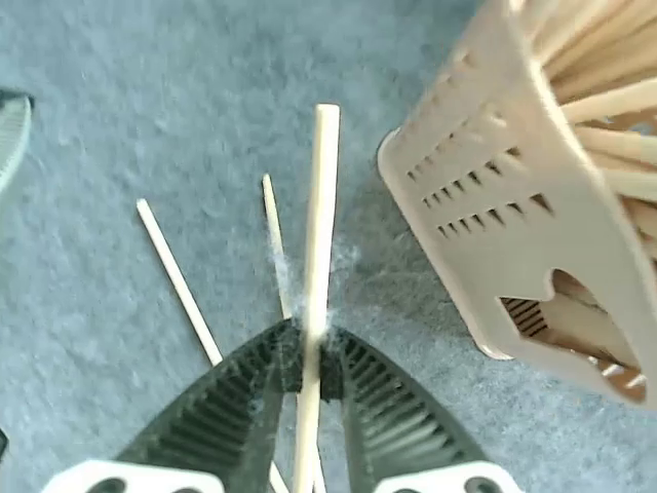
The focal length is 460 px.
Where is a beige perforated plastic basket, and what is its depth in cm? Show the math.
Pixel: (509, 210)
Edge pixels: (439, 74), (611, 394)
Size in pixels = sqrt((611 - 439)^2 + (394 - 74)^2) = 363 px
Physical size: about 12.4 cm
Depth = focal length * physical size / size in pixels = 460 * 12.4 / 363 = 15.7 cm
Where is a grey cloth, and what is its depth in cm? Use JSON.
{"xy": [169, 100], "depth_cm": 25.0}
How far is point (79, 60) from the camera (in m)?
0.246
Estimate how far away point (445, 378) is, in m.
0.258
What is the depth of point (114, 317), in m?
0.240
